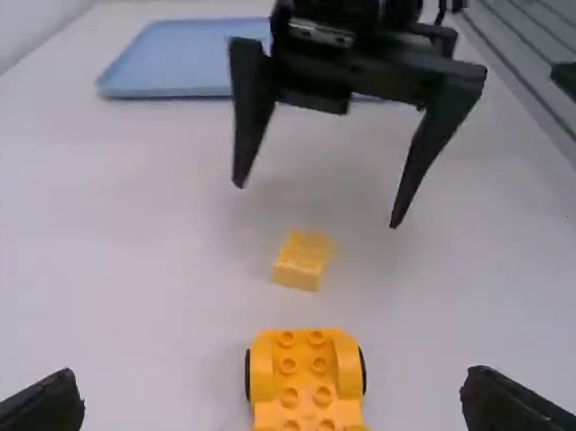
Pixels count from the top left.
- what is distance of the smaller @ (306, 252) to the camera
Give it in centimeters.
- 27.0 cm
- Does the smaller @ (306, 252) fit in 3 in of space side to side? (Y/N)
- Y
